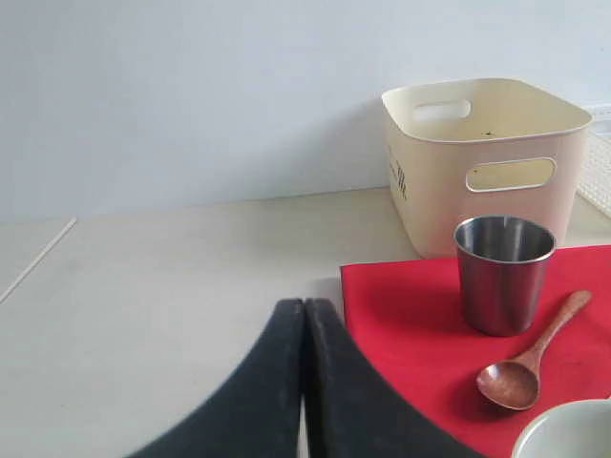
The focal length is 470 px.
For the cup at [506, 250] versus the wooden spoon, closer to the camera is the wooden spoon.
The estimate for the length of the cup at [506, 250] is 9.6 cm.
